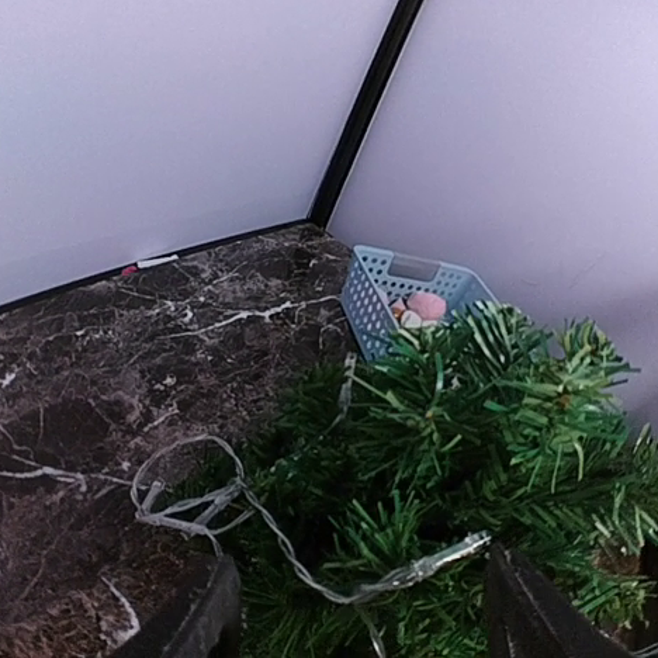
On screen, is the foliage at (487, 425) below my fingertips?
Nope
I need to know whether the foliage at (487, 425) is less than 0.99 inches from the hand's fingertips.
Nope
